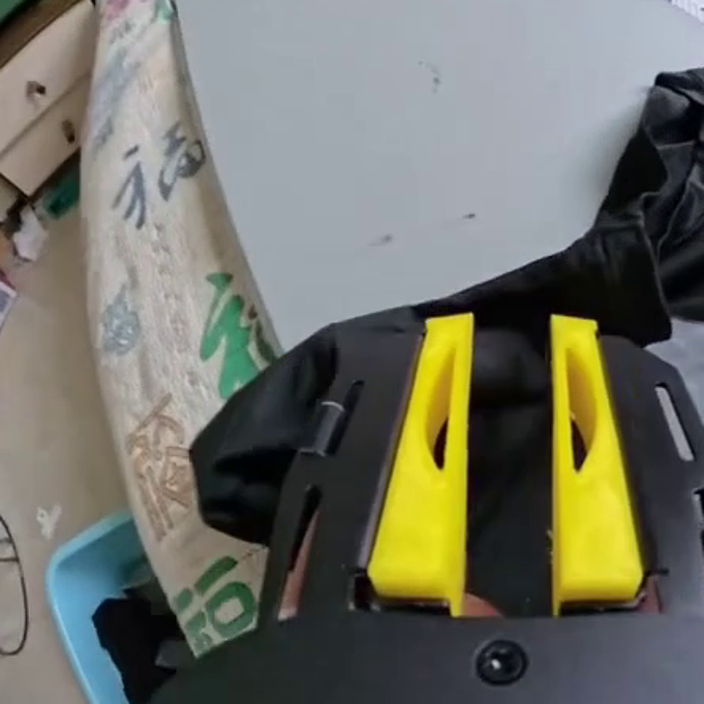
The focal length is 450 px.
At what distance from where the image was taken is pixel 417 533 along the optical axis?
7.1 cm

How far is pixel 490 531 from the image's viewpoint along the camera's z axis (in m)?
0.185

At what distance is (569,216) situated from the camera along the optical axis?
224 millimetres

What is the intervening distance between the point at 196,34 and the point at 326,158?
0.338 m

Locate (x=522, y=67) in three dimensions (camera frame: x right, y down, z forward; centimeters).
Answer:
(11.5, -21.9, 27.9)

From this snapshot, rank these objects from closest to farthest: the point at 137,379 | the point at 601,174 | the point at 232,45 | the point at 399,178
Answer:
the point at 601,174, the point at 399,178, the point at 137,379, the point at 232,45

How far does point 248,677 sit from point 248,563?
8.26 inches

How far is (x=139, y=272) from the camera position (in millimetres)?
363

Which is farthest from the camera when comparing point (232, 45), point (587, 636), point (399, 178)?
point (232, 45)

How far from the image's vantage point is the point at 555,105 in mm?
256

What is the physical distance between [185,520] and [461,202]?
10.19 inches

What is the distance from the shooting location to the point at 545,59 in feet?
0.905

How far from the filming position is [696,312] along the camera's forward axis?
0.590 ft

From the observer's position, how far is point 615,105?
241 mm

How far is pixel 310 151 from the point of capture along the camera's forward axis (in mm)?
306

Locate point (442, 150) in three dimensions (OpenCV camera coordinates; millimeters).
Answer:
(53, -132, 270)

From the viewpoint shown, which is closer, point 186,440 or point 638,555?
point 638,555

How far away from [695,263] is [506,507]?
165mm

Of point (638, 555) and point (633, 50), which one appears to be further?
point (633, 50)

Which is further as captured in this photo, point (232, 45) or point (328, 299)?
point (232, 45)

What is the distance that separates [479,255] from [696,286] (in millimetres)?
124

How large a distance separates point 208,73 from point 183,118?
0.164 ft

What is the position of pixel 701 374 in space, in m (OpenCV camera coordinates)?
(0.167, 0.014, 0.171)
